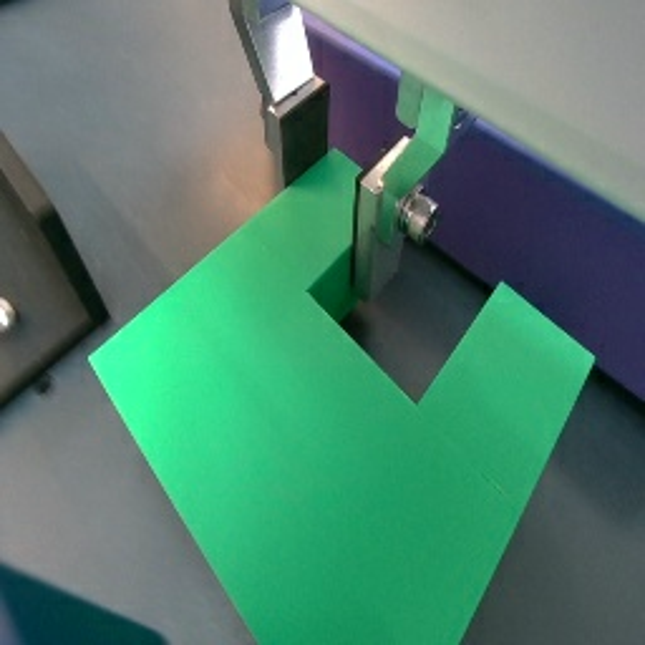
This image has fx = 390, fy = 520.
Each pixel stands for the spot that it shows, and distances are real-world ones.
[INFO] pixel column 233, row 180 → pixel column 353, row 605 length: 16.9 cm.
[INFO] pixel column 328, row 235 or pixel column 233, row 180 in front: Pixel column 328, row 235.
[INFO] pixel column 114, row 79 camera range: 25.4 cm.
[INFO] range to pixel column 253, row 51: 12.6 cm.
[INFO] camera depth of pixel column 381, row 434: 10.5 cm.
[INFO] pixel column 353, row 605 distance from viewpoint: 8.7 cm.
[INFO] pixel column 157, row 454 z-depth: 10.2 cm.
